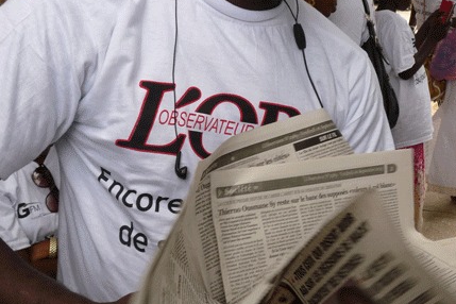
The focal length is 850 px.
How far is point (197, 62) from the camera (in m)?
2.170
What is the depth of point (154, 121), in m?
2.128
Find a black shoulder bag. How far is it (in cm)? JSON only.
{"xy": [377, 61], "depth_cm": 378.5}
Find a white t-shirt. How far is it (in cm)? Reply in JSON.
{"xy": [409, 88], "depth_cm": 407.6}
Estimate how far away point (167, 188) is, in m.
2.135
